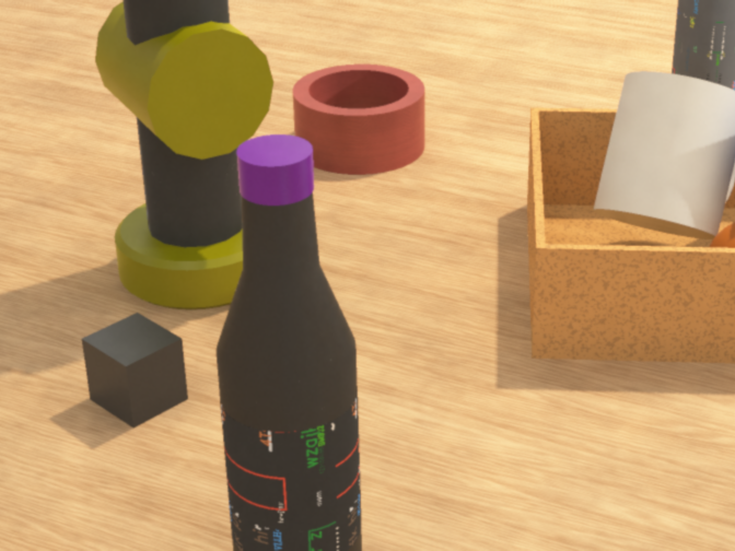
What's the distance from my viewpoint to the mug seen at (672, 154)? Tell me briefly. It's 34.6 inches away.
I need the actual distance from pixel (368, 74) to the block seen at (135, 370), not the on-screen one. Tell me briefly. Best guess: 16.5 inches.
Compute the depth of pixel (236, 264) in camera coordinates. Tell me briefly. Looks like 35.8 inches.
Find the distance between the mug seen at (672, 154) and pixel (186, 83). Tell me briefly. roughly 11.6 inches
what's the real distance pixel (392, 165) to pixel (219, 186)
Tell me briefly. roughly 8.4 inches
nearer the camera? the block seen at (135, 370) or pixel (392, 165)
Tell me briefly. Pretty sure it's the block seen at (135, 370).
